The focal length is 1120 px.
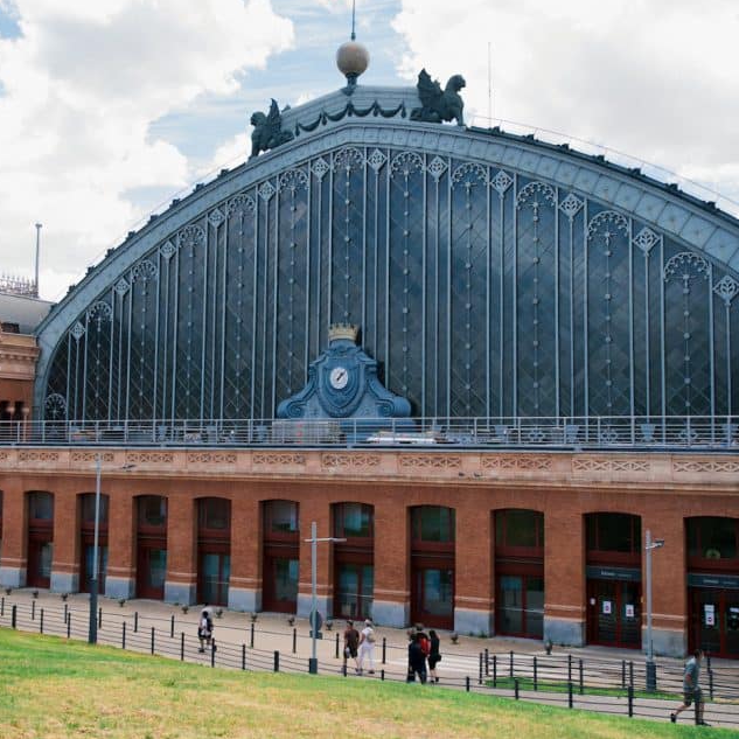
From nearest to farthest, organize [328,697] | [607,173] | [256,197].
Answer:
[328,697] < [607,173] < [256,197]

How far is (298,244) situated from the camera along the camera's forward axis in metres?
66.0

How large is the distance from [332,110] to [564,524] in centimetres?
3143

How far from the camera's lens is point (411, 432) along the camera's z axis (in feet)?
194

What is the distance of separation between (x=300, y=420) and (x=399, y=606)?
15100 mm

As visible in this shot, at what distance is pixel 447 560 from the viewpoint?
50.9 meters

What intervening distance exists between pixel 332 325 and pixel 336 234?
5328mm

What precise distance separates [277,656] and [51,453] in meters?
31.6

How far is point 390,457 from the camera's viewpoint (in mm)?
51779

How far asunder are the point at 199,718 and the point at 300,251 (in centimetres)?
4620

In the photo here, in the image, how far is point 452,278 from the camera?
2350 inches

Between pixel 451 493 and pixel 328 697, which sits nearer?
pixel 328 697

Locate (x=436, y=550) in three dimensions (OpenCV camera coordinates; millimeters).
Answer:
(3046, 8289, 51152)

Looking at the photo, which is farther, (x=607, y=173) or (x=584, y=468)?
(x=607, y=173)

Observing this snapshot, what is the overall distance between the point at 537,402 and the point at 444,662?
17.3 meters

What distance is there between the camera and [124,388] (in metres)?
72.9

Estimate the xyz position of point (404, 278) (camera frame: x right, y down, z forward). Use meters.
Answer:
(1.92, -5.00, 61.52)

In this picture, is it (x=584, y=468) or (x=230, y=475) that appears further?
(x=230, y=475)

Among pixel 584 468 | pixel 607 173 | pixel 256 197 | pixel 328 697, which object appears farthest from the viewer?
pixel 256 197

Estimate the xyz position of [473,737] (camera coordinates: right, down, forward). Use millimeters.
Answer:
(2086, 7385, 22374)

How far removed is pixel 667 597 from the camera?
43931mm

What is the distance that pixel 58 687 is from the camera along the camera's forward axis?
79.9ft

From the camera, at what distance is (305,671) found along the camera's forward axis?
127 ft
